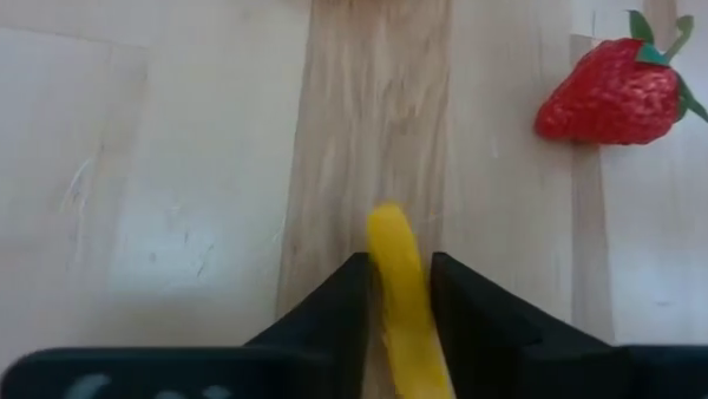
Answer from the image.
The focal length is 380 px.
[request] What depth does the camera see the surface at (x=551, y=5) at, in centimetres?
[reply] I'd say 11.9 centimetres.
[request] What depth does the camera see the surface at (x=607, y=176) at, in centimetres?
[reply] I'd say 11.5 centimetres.
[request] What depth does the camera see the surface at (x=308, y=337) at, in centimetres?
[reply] I'd say 6.1 centimetres.
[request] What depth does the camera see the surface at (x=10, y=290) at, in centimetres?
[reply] I'd say 9.2 centimetres.
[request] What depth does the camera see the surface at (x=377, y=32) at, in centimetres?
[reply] I'd say 11.1 centimetres.
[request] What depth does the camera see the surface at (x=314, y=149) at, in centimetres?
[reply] I'd say 10.5 centimetres.
